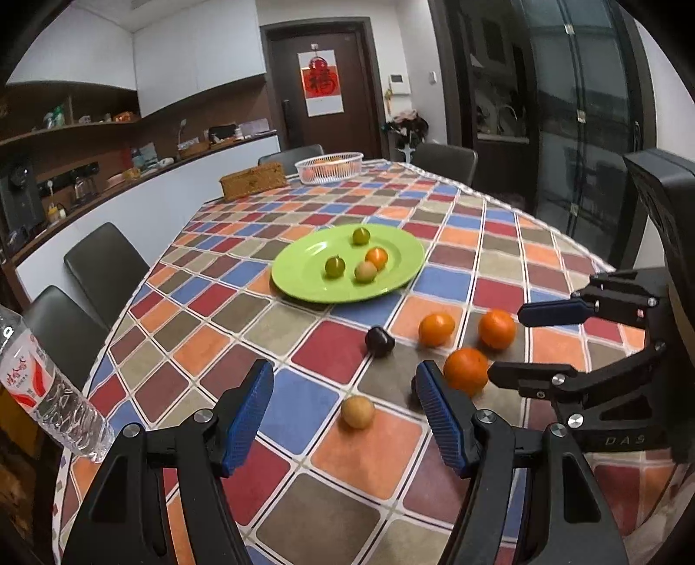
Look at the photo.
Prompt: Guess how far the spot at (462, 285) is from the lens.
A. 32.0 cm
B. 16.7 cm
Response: A. 32.0 cm

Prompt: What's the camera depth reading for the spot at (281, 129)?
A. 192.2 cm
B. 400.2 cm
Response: A. 192.2 cm

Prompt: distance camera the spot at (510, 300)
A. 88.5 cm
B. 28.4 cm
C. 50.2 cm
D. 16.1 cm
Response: B. 28.4 cm

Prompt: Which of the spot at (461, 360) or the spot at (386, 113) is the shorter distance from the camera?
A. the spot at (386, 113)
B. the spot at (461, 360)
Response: B. the spot at (461, 360)

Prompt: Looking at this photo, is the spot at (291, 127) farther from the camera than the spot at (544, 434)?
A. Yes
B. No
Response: A. Yes

